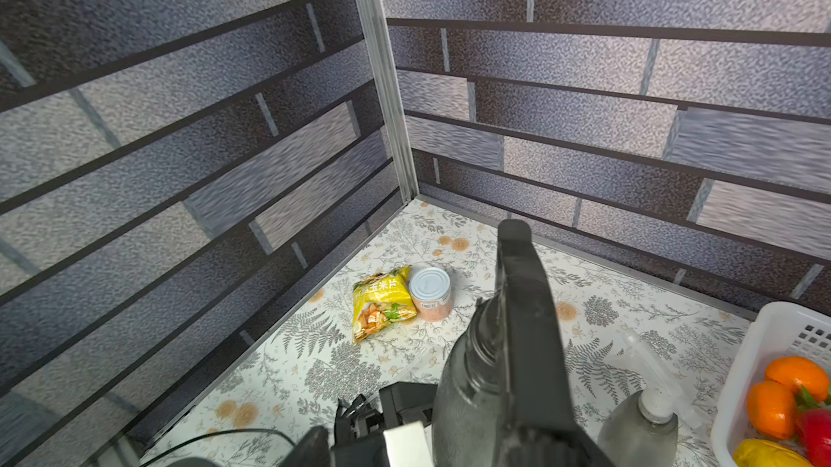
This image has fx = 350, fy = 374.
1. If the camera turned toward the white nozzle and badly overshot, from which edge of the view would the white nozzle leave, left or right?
Left
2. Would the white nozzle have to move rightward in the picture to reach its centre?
No
